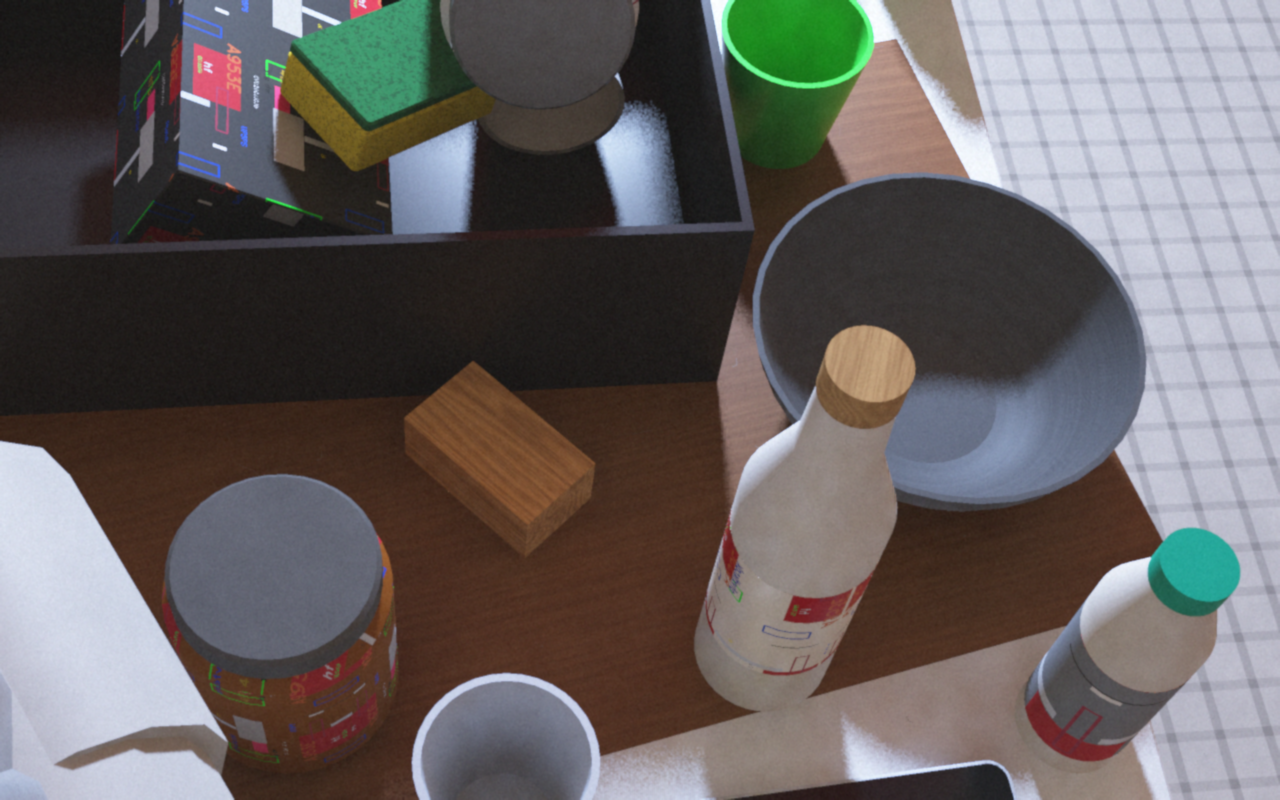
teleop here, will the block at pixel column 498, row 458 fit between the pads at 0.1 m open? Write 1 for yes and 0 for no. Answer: 1
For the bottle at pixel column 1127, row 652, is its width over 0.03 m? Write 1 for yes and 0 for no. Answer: 1
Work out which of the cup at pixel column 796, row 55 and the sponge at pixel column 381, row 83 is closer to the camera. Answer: sponge
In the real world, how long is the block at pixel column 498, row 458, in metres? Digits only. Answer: 0.083
